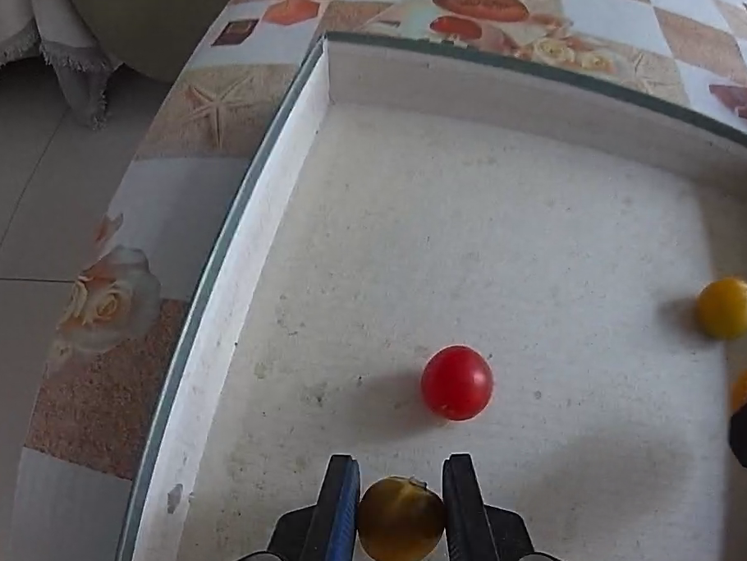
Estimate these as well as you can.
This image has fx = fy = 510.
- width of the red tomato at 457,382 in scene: 2.0cm.
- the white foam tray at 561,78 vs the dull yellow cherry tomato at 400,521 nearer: The dull yellow cherry tomato.
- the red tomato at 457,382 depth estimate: 13.3cm.
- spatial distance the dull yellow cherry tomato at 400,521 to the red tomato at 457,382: 4.1cm.
